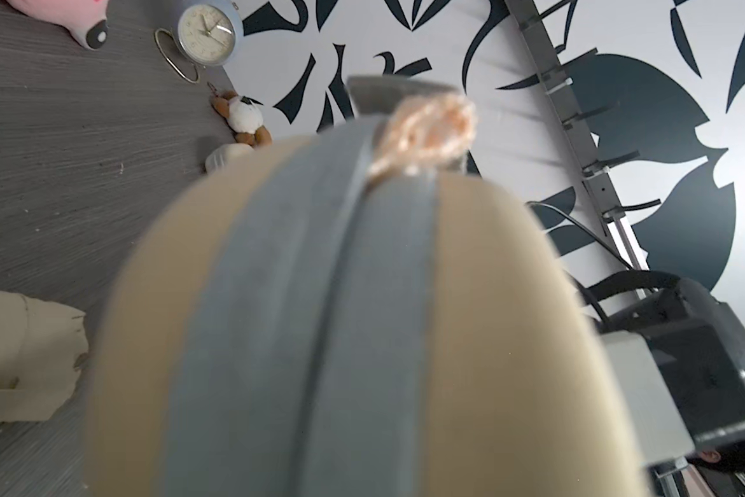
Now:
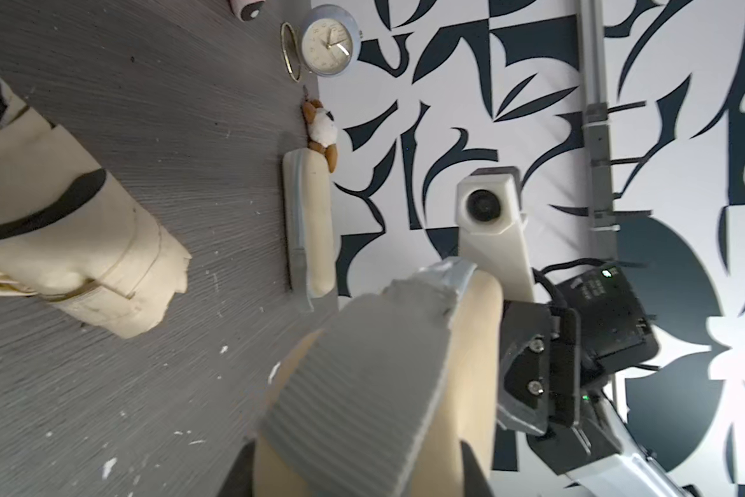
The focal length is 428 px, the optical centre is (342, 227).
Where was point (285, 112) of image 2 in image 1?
[193, 119]
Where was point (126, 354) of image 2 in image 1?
[69, 429]
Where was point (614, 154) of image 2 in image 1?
[540, 7]
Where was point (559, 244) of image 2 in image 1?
[521, 123]
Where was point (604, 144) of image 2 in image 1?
[527, 2]
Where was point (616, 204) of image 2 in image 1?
[561, 57]
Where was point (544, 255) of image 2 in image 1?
[511, 141]
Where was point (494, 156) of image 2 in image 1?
[426, 66]
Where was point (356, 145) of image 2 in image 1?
[291, 117]
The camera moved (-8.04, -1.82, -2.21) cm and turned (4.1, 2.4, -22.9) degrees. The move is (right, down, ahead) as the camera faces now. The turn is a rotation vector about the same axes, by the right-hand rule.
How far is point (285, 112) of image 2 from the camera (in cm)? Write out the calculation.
Match in image 1: (193, 119)
Lens distortion: small, but non-square pixels can throw off triangulation
Depth by eye ≈ 59.2 cm
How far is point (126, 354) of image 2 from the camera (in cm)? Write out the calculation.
Match in image 1: (69, 429)
Lens distortion: small, but non-square pixels can throw off triangulation
Depth by eye ≈ 27.6 cm
